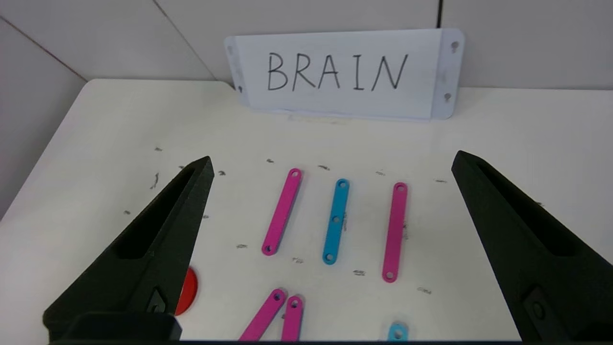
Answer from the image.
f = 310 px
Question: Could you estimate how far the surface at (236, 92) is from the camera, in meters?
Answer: 0.579

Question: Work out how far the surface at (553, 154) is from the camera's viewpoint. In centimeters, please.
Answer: 37.9

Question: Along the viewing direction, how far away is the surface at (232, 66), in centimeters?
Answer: 51.3

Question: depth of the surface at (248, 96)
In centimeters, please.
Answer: 53.6

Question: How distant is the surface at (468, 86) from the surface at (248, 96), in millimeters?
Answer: 346

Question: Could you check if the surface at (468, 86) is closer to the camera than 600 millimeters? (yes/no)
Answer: Yes

